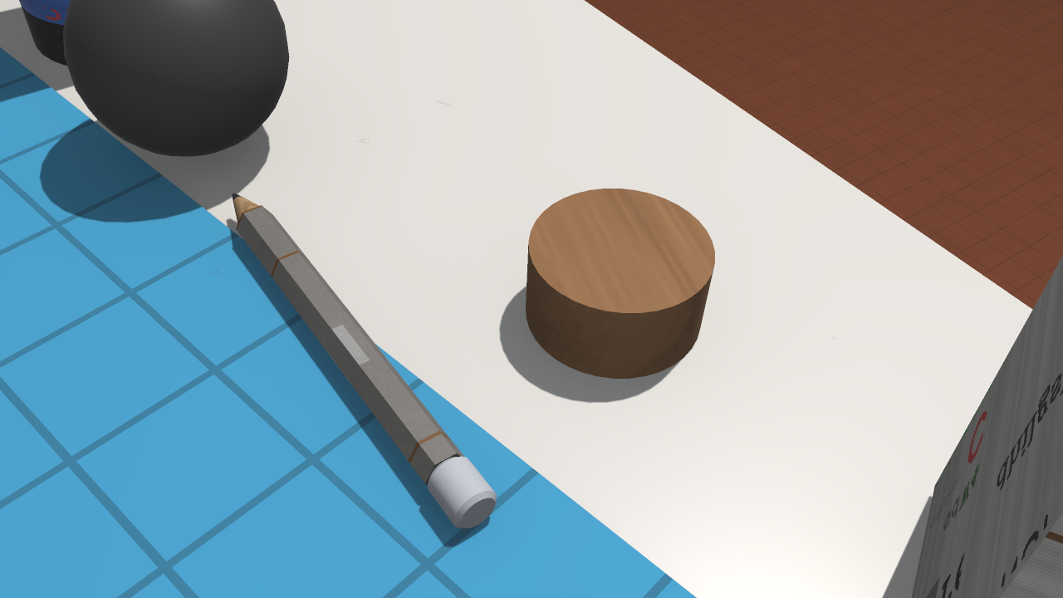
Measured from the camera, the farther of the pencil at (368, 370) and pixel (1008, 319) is pixel (1008, 319).
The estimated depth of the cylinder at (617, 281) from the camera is 8.7 inches.
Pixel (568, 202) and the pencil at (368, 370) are 2.5 inches apart.
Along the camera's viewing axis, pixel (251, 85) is 10.0 inches out.
